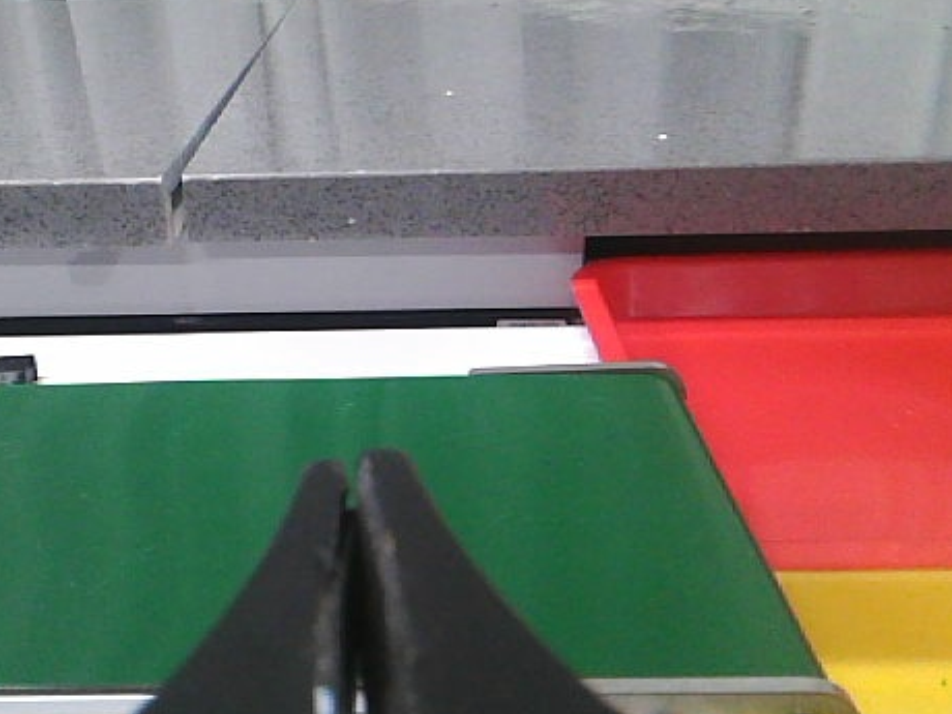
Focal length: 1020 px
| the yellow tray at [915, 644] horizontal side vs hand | right |
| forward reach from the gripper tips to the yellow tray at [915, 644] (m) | 0.175 |
